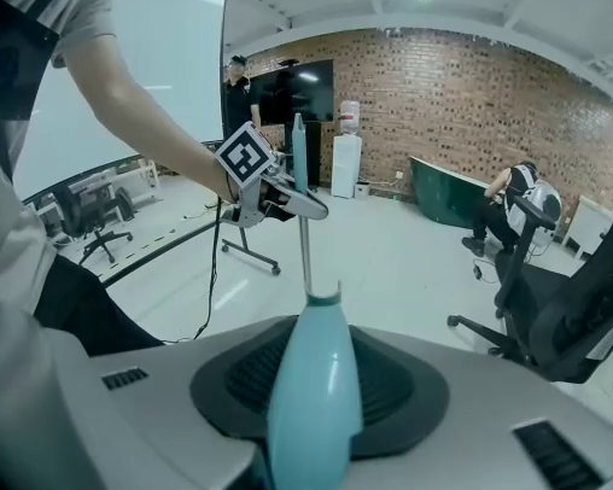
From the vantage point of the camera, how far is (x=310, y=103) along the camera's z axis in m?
1.732

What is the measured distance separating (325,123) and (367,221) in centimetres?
172.8

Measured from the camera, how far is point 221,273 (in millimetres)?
1223

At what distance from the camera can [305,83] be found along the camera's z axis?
163.1 centimetres

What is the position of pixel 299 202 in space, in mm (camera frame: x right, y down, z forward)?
(-11, -66, 278)

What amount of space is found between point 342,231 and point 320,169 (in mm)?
1599

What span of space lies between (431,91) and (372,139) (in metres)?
1.020

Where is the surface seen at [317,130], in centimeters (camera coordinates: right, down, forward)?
(15.1, -171.5, 244.8)

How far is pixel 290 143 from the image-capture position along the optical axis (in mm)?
2292

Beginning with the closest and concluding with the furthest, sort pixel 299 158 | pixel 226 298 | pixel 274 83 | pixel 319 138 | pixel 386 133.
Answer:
pixel 299 158, pixel 226 298, pixel 274 83, pixel 386 133, pixel 319 138

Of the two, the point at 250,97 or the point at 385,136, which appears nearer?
the point at 250,97

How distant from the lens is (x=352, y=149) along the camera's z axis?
2085 mm

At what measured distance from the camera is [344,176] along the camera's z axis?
2325 mm

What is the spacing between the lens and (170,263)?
129.9 cm

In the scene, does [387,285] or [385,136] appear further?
[385,136]

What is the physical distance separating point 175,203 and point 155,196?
1019mm

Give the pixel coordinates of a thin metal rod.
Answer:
(303,245)

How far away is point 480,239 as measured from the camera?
134.5 cm
